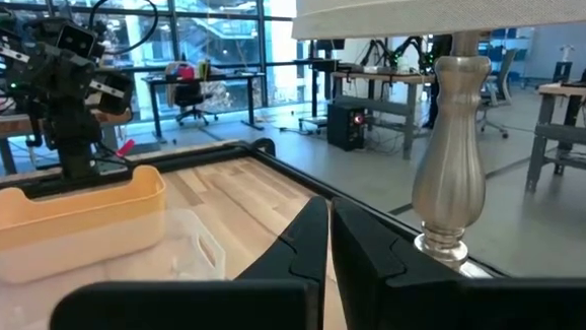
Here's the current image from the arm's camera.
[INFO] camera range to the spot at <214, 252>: 16.5 inches.
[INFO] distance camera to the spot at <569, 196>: 91.6 inches.
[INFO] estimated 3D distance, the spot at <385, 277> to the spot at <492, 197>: 107.1 inches.
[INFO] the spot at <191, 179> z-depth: 27.3 inches.
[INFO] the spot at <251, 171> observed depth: 28.9 inches.
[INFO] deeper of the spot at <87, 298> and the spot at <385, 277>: The spot at <385, 277>.
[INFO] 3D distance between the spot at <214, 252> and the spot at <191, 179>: 12.1 inches.
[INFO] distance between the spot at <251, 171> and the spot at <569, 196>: 104.1 inches.
